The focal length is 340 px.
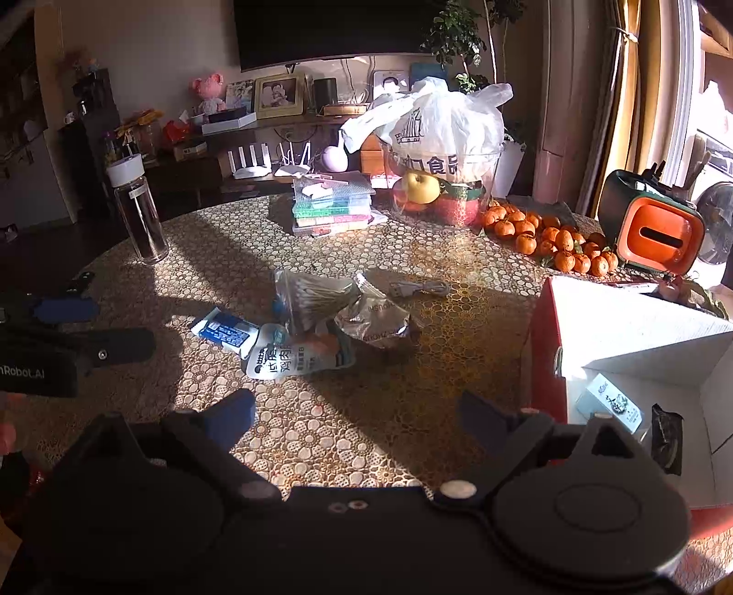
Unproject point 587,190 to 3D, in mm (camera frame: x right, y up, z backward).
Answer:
(1014, 545, -1207)

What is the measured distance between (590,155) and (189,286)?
1.595 metres

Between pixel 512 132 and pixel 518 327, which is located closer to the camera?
pixel 518 327

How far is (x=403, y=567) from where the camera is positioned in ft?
0.128

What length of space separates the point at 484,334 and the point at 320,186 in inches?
15.90

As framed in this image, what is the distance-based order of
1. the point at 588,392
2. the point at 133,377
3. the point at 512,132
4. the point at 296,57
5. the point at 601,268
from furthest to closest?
the point at 296,57
the point at 512,132
the point at 601,268
the point at 133,377
the point at 588,392

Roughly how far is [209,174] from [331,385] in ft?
6.295

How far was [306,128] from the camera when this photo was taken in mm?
1785

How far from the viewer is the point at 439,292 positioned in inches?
17.06

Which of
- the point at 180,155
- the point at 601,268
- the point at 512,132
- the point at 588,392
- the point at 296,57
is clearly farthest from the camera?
the point at 180,155

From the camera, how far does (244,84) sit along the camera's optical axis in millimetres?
1707

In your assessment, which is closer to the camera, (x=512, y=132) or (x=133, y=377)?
(x=133, y=377)

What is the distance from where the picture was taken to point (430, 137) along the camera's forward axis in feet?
1.478

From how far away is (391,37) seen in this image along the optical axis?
4.412ft

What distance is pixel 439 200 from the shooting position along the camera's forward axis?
21.56 inches

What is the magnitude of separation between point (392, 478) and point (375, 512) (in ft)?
0.770

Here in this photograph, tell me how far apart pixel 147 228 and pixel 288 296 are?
1.162 feet

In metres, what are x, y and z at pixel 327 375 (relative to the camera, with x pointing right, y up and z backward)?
(-0.034, -0.065, -0.349)

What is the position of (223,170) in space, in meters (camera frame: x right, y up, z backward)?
(-0.815, 0.851, -1.798)

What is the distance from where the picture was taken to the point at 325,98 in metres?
1.629

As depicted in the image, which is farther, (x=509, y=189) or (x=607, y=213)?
(x=509, y=189)

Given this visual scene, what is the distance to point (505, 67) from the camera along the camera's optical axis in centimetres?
123.4

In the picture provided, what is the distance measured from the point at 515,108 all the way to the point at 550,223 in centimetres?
127.8
